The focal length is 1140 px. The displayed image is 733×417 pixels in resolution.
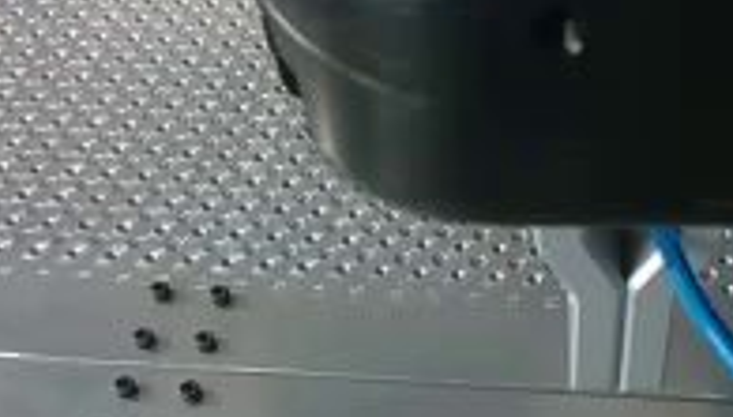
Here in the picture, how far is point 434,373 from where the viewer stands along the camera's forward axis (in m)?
0.54

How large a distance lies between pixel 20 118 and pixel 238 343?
0.736ft

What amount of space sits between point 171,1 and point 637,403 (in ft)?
1.38

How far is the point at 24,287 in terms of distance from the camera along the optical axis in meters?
0.61

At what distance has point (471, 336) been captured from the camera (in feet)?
1.83

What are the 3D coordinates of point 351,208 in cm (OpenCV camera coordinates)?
(-0.8, 0.0, 63.0)

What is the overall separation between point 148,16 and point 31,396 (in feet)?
0.97

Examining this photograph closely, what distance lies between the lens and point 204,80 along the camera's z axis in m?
0.72

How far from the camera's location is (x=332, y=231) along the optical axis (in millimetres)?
619

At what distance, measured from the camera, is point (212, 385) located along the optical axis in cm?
55.2

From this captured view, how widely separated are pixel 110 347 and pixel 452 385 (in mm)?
168

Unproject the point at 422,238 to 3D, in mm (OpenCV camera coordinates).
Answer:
(30, 16, 609)

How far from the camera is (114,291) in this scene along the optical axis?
0.60 metres

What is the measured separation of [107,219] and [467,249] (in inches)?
7.64

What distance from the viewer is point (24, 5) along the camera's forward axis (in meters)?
0.79

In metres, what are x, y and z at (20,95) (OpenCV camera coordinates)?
(-0.201, -0.064, 0.721)

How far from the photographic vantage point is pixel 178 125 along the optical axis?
68.9cm
